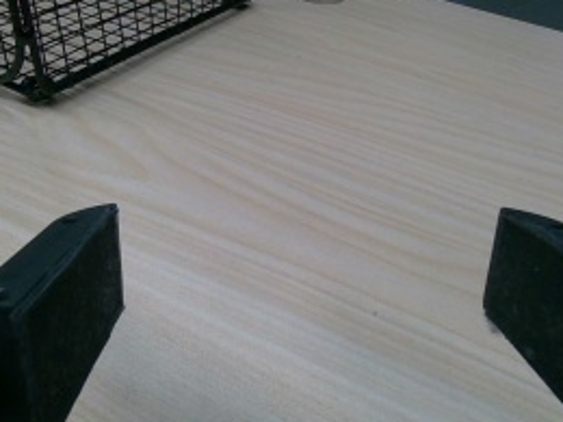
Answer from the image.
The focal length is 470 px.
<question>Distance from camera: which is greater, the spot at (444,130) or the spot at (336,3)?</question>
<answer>The spot at (336,3)</answer>
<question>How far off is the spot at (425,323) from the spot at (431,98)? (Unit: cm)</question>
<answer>Around 16.6 cm</answer>
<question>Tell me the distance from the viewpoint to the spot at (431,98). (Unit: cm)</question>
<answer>Around 28.1 cm</answer>
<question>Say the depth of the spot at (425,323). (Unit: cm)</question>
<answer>Around 15.9 cm</answer>
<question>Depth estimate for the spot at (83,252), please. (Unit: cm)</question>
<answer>Around 7.1 cm</answer>
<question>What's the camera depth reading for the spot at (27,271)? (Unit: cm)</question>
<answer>Around 6.3 cm</answer>
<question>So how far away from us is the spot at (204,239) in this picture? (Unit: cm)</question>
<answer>Around 17.0 cm</answer>
